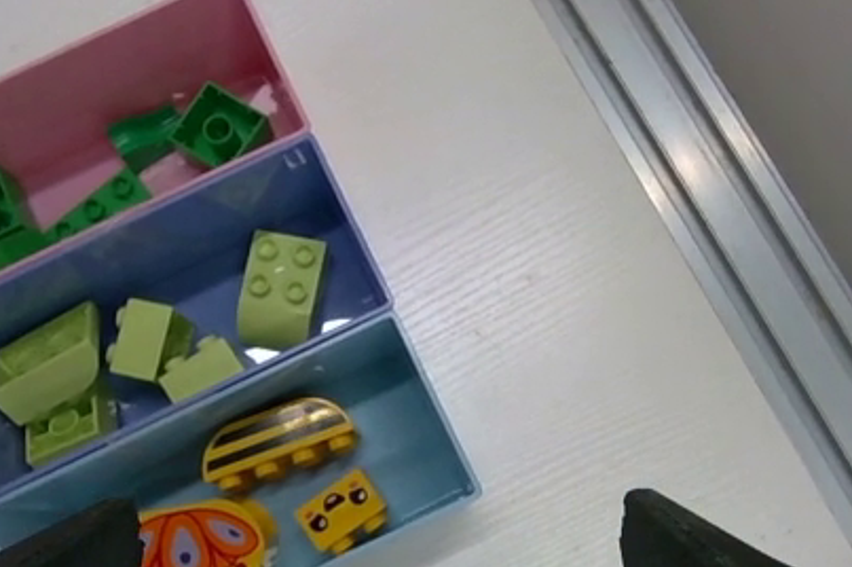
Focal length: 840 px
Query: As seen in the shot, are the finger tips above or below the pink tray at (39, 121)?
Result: below
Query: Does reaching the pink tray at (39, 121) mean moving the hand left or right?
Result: left
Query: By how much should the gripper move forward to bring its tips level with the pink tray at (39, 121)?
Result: 235 mm
